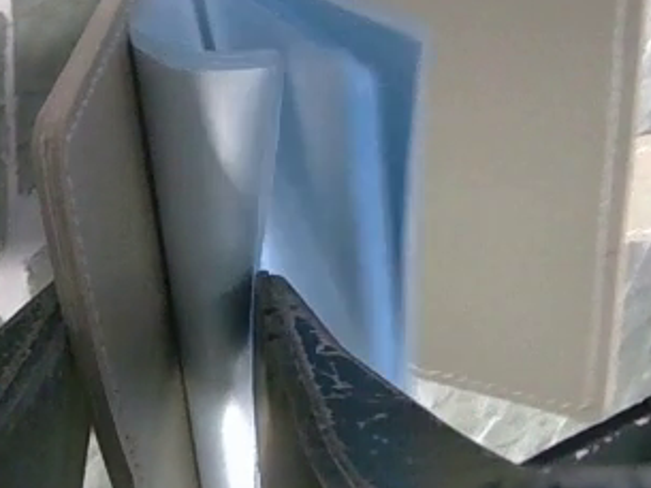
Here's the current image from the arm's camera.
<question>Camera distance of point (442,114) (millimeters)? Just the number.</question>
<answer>173</answer>
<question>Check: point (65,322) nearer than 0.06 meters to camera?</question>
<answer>No.</answer>
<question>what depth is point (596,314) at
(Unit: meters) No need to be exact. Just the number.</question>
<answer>0.18</answer>
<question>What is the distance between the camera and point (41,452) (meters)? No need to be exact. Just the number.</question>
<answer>0.09</answer>
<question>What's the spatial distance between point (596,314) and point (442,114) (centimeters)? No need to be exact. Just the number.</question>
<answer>5</answer>
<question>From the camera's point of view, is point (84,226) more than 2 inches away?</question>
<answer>Yes.</answer>
